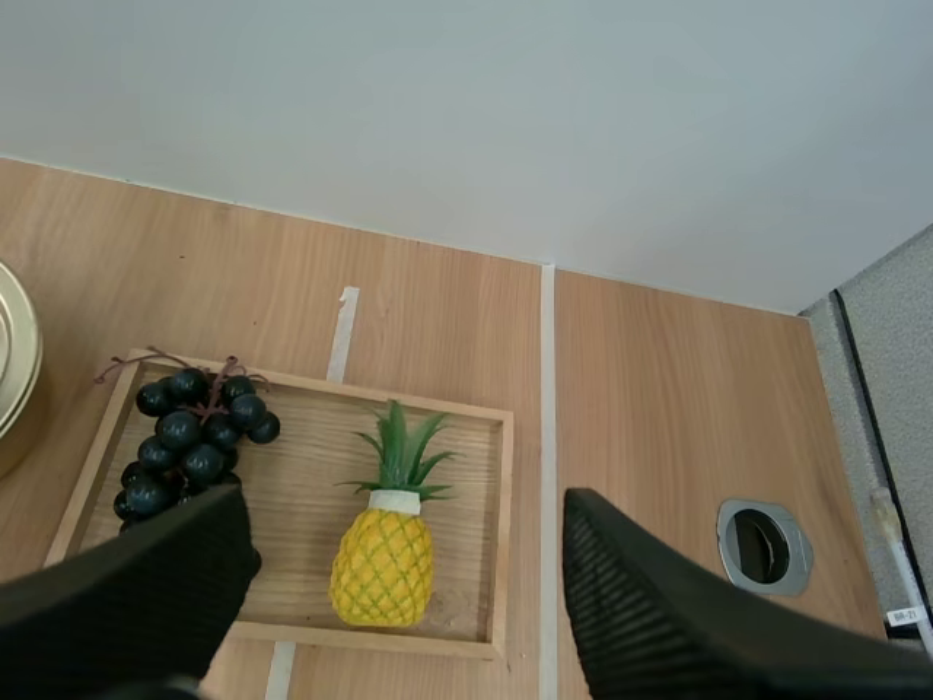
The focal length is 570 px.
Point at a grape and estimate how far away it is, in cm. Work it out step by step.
Pixel: (191, 439)
Edges: (169, 415), (189, 445)
Size in the image = √((189 - 169)² + (445 - 415)²) = 36 px
Real size ≈ 2.0 cm
Distance = focal length · real size / size in the image = 570 · 2.0 / 36 = 31.7 cm
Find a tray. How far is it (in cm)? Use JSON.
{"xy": [496, 439], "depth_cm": 41.0}
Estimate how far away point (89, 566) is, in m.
0.07
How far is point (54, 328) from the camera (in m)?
0.38
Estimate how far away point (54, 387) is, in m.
0.37
